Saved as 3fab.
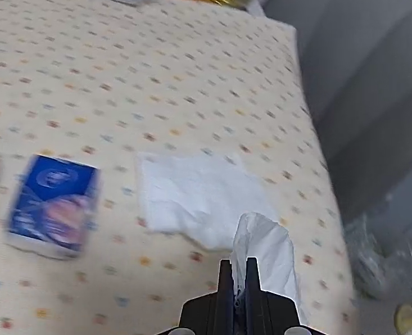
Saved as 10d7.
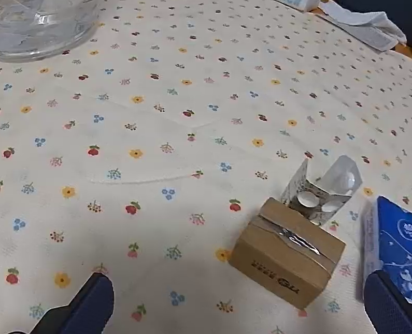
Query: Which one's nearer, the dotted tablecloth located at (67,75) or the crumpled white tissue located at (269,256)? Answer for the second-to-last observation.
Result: The crumpled white tissue is closest.
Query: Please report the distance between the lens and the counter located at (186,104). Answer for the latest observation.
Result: Roughly 22.5 cm.
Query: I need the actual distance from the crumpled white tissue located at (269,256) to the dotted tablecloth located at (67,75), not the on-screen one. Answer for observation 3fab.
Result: Roughly 28.7 cm.
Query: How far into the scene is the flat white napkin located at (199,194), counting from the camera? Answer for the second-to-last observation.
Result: The camera is 26.8 cm from the flat white napkin located at (199,194).
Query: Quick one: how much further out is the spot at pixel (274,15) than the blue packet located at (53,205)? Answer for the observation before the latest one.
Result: Something like 47.5 cm.
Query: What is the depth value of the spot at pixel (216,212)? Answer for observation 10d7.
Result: I'd estimate 17.1 cm.
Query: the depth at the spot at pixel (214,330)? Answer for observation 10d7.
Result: Its depth is about 12.9 cm.
